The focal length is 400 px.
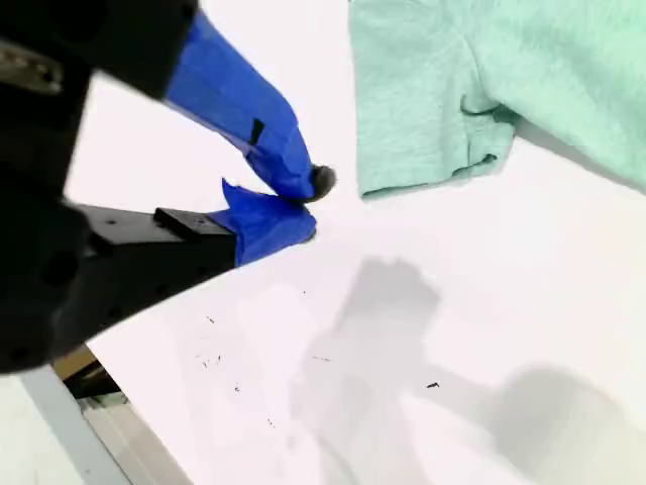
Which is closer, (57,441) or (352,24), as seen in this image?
(352,24)

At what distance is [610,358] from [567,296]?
23 millimetres

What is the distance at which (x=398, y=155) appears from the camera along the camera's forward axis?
15.8 centimetres

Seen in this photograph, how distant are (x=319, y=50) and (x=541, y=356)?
0.153 m

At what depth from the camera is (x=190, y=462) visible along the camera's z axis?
9.25 inches

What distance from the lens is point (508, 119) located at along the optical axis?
0.461ft

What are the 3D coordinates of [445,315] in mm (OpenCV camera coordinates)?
(47, 27, 155)

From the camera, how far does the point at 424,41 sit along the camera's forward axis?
149 mm

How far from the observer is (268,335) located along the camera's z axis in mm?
200

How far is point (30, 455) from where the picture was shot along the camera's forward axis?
1.148 ft

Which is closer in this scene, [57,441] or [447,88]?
[447,88]

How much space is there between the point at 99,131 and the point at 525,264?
10.71 inches

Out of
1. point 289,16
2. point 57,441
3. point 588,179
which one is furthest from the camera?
point 57,441

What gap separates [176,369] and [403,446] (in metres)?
0.143

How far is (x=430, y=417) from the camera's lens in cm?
16.0

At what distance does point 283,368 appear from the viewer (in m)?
0.197

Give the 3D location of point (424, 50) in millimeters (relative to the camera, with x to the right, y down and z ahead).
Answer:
(37, -75, 149)

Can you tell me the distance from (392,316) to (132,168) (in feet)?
0.605

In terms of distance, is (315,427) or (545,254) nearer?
(545,254)

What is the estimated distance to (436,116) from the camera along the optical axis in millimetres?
151

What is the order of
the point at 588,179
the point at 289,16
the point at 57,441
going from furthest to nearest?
the point at 57,441
the point at 289,16
the point at 588,179

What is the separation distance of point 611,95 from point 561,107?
0.013m

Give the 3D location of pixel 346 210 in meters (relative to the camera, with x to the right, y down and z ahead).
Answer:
(0.009, -0.016, 0.174)
